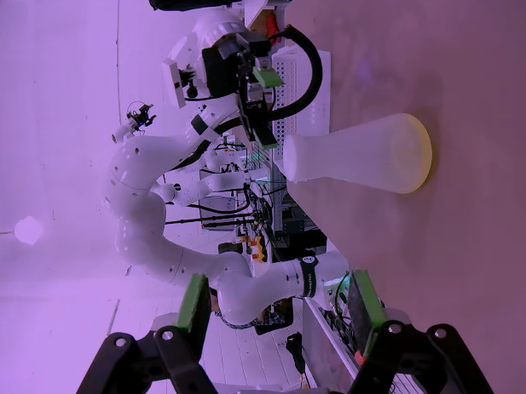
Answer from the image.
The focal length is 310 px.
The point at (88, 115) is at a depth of three hundred ninety centimetres.
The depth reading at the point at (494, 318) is twenty-four centimetres.
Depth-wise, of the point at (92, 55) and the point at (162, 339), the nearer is the point at (162, 339).
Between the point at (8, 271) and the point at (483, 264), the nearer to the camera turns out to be the point at (483, 264).
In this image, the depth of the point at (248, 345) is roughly three hundred twenty-six centimetres.
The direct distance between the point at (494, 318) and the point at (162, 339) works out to thirty-two centimetres.
